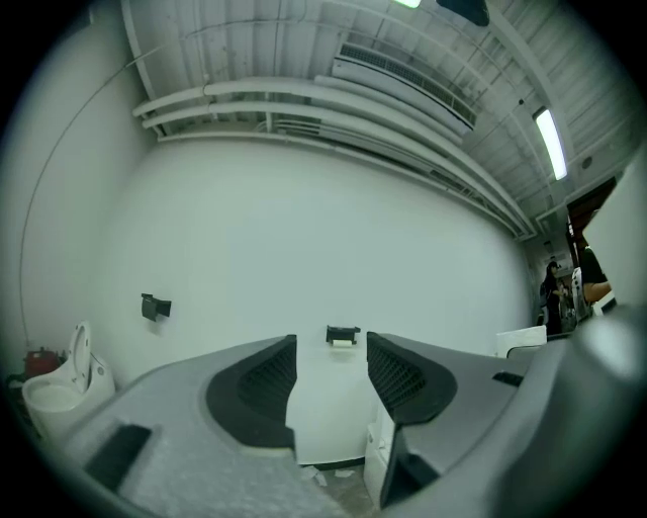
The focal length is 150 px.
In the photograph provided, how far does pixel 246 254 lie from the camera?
876 mm

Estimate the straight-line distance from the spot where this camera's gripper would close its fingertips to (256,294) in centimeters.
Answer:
84.1

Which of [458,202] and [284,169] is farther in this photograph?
[458,202]

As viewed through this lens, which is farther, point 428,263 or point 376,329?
point 428,263

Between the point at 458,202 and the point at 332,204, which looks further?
the point at 458,202

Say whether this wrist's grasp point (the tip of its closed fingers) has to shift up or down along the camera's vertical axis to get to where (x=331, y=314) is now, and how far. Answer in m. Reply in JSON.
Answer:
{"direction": "down", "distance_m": 0.280}

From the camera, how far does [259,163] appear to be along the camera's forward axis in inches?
42.54

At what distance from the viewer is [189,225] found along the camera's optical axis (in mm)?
842

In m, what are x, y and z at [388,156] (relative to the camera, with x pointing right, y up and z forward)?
(0.633, 1.036, 1.311)

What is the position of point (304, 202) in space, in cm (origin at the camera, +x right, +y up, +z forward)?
(-15.3, 40.1, 105.3)

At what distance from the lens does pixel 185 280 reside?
749 millimetres

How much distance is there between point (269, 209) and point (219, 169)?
2.054ft

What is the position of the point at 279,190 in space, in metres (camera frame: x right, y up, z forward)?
(-0.343, 0.500, 1.043)

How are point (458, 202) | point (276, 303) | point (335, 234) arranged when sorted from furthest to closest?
point (458, 202), point (335, 234), point (276, 303)

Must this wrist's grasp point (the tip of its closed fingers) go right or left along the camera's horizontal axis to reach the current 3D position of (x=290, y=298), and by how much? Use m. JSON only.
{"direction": "left", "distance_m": 0.214}

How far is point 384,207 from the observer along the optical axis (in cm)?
119.3

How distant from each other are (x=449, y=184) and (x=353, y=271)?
5.422 feet

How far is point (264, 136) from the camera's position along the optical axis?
42.49 inches

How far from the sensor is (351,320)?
0.891 metres

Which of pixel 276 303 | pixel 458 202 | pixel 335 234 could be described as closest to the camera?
pixel 276 303

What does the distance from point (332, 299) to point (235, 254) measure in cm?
66.2

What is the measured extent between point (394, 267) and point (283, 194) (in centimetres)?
96.9

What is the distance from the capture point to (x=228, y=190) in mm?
966

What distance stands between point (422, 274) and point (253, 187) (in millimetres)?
1463

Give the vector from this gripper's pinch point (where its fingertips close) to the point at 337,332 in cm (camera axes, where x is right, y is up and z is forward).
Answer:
(5.5, -37.0, 71.0)

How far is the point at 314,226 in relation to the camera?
1016 millimetres

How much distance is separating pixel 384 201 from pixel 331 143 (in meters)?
0.748
